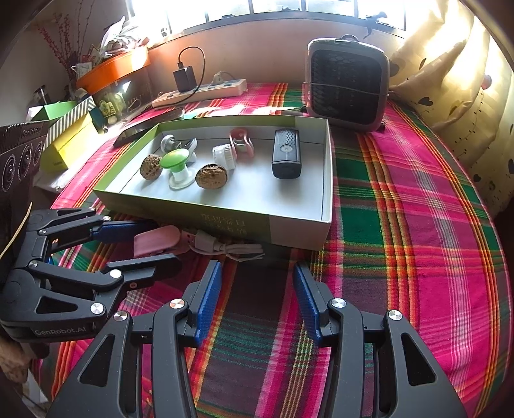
> To pass between the fob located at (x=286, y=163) and the green-capped knob without going around either, which side of the green-capped knob should the fingers skim past, right or left?
Right.
> If a bug swapped left and right in a detector, which object would it wrongly call the left one, the fob or the green-capped knob?
The fob.
